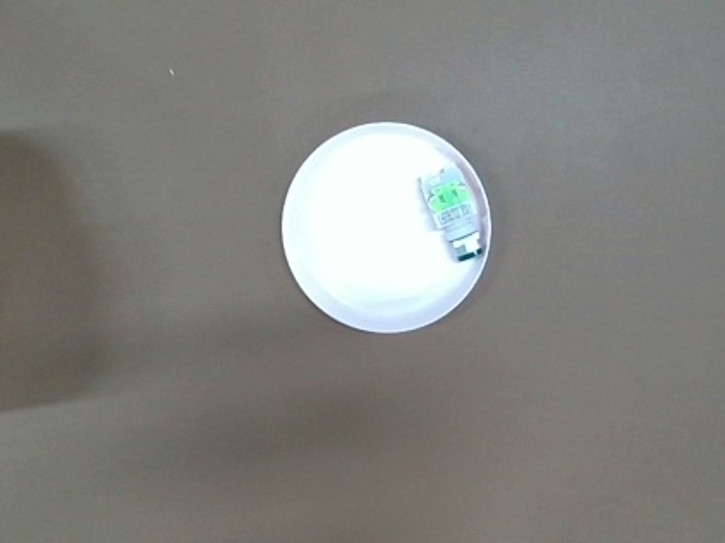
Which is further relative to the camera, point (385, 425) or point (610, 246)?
point (385, 425)

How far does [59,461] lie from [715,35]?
2.371ft

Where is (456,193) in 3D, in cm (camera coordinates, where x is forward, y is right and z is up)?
(56.8, 8.0, 6.6)

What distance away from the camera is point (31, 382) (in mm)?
654

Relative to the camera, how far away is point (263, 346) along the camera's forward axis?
2.062 ft

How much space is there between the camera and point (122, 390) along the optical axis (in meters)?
0.646

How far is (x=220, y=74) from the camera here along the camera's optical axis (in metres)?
0.606

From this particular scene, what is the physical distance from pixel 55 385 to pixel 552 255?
1.599 feet

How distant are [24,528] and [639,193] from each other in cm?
68.0

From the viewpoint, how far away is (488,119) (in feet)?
1.926

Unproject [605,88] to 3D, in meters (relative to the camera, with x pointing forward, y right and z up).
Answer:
(0.575, 0.211, 0.158)

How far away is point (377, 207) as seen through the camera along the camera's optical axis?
601 mm

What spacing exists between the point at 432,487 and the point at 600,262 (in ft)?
0.871

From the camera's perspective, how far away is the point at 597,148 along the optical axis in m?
0.581

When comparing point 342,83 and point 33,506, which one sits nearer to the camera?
point 342,83

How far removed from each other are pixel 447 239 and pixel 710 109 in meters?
0.255

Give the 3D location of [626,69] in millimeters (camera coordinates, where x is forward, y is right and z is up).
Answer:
(571, 228, 174)

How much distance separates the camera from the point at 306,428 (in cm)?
63.3

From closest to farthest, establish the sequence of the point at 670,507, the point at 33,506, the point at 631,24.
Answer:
1. the point at 631,24
2. the point at 670,507
3. the point at 33,506

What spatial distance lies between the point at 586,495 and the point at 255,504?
324mm

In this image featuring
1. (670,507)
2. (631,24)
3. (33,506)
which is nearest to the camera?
(631,24)

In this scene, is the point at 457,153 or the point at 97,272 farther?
the point at 97,272

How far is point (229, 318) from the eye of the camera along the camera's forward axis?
62.9 cm
